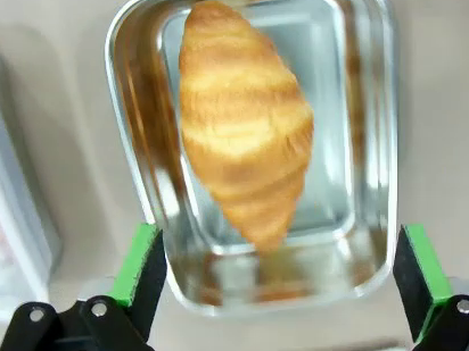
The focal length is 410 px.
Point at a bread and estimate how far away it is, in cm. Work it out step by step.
Pixel: (245, 120)
Endpoints: (180, 128), (313, 128)
Size in pixels = 313 - 180 = 133 px
Actual size ~ 6.7 cm
Depth = focal length * actual size / size in pixels = 410 * 6.7 / 133 = 20.7 cm
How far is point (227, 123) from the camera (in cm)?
19.1
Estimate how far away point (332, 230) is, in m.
0.265
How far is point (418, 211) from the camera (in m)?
0.274
